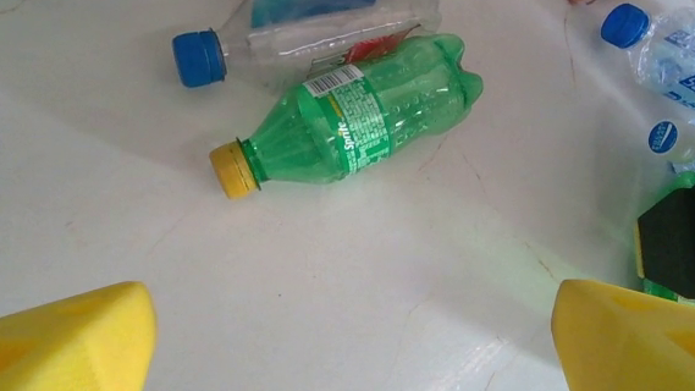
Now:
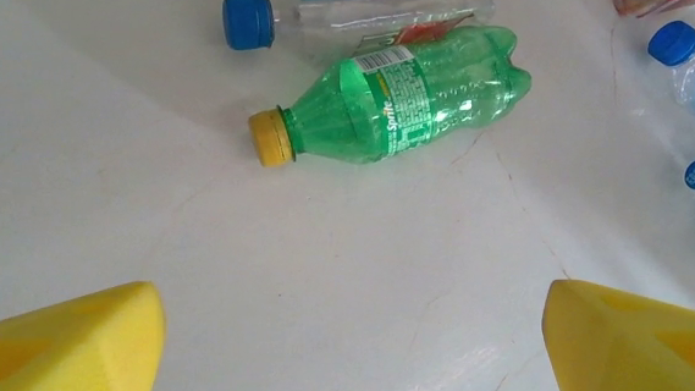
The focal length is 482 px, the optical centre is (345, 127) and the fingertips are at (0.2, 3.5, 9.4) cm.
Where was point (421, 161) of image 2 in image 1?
[388, 172]
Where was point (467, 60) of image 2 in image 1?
[416, 71]
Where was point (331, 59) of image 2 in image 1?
[285, 85]
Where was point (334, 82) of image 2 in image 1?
[292, 106]
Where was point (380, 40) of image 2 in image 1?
[331, 61]
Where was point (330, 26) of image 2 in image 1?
[278, 54]
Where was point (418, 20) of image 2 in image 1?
[365, 37]
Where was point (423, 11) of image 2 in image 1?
[369, 28]
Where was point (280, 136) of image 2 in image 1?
[241, 168]
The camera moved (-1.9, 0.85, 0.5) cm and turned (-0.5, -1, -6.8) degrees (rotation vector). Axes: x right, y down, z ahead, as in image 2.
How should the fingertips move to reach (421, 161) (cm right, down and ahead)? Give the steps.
Same point in image 1: (388, 172)
Lens distortion: small
Corrected for the turn = (388, 172) rotated by (0.5, 1, 6.8) degrees = (391, 173)
Shift in x = 391 - 421 = -30 px
Pixels from centre = 391 - 345 = 46 px
Depth = (focal length · move right - pixels from centre · move ahead) / shift = (482 · (-1.9) - 46 · 0.5) / (-30) = (-915.8 - 23) / (-30) = -938.8 / (-30) = 31.3 cm
Right of the camera = (x - centre x) · depth / focal length = (421 - 345) · 31.3 / 482 = 4.9 cm
Down from the camera = (y - centre y) · depth / focal length = (161 - 127) · 31.3 / 482 = 2.2 cm
From the fingertips = (right, down, depth) - fingertips = (4.9, 2.2, 31.3) - (0.2, 3.5, 9.4) = (4.7, -1.3, 21.9) cm
Between the fingers? no
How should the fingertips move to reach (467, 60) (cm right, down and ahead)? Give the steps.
Same point in image 1: (416, 71)
Lens distortion: small
Corrected for the turn = (416, 71) rotated by (0.5, 1, 6.8) degrees = (431, 76)
Shift in x = 431 - 467 = -36 px
Pixels from centre = 431 - 345 = 86 px
Depth = (focal length · move right - pixels from centre · move ahead) / shift = (482 · (-1.9) - 86 · 0.5) / (-36) = (-915.8 - 43) / (-36) = -958.8 / (-36) = 26.6 cm
Right of the camera = (x - centre x) · depth / focal length = (467 - 345) · 26.6 / 482 = 6.7 cm
Down from the camera = (y - centre y) · depth / focal length = (60 - 127) · 26.6 / 482 = -3.7 cm
From the fingertips = (right, down, depth) - fingertips = (6.7, -3.7, 26.6) - (0.2, 3.5, 9.4) = (6.5, -7.2, 17.2) cm
Between the fingers? no
